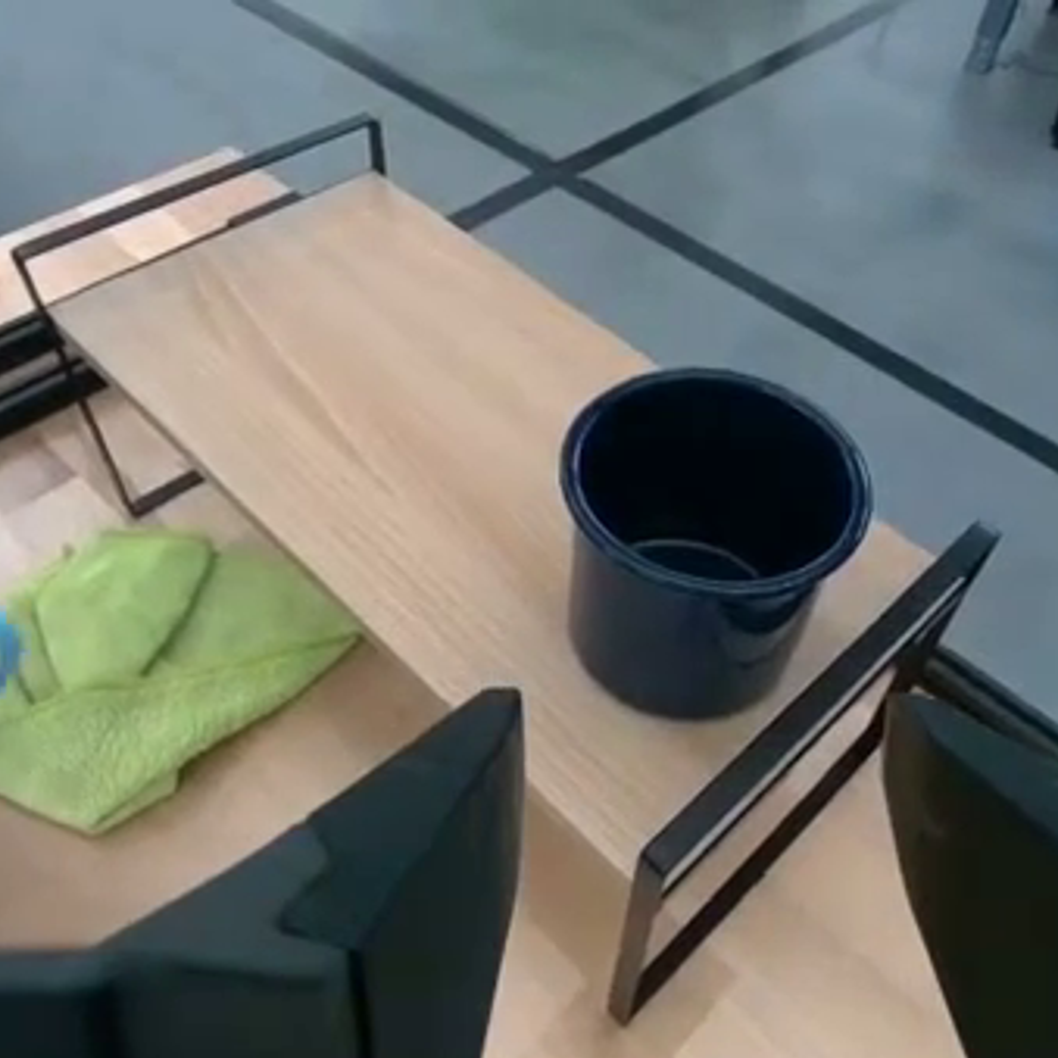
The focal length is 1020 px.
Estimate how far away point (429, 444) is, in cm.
45.0
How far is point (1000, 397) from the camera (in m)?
2.020
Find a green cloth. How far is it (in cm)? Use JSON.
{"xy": [148, 669], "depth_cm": 51.2}
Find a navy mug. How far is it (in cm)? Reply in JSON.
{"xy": [710, 541], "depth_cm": 40.3}
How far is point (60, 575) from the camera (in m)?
0.544
